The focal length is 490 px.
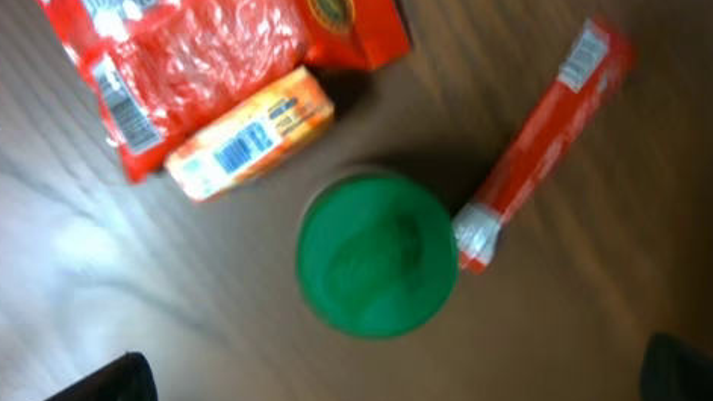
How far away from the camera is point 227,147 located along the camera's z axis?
217mm

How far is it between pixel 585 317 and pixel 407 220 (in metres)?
0.173

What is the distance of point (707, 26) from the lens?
0.883 feet

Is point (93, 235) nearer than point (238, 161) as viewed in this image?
No

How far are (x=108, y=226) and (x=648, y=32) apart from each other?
12.55 inches

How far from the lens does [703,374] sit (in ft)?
0.240

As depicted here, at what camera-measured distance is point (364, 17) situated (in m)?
0.245

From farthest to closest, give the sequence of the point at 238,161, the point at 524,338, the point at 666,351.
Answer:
the point at 524,338, the point at 238,161, the point at 666,351

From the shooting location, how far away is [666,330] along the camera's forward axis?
0.969ft

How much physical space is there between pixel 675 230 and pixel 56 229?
355 millimetres

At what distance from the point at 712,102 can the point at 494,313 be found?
179mm

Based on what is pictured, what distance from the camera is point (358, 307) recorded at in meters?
0.188

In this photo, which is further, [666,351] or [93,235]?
[93,235]

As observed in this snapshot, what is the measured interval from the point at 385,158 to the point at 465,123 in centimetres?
4.9

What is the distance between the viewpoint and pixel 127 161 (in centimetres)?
25.0

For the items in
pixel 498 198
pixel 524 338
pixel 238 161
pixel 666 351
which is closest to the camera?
pixel 666 351

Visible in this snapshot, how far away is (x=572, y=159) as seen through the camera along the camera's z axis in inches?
10.90

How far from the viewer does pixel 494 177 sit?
0.267 metres

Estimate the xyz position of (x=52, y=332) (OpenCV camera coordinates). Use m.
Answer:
(-0.168, 0.073, 0.279)

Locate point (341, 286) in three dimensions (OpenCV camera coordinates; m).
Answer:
(-0.005, 0.033, 0.186)

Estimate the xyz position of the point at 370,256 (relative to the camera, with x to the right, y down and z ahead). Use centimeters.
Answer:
(0.5, 2.1, 18.3)

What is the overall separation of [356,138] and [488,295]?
12.0 centimetres
